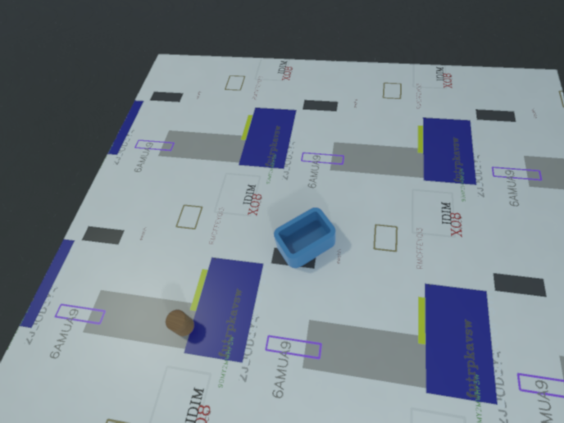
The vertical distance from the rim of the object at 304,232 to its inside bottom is 1 inch.
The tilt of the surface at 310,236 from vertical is 90 degrees.
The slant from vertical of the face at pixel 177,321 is 89 degrees.
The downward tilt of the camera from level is 60 degrees.
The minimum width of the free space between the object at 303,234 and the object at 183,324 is 6 inches.
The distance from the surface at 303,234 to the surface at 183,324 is 8 inches.
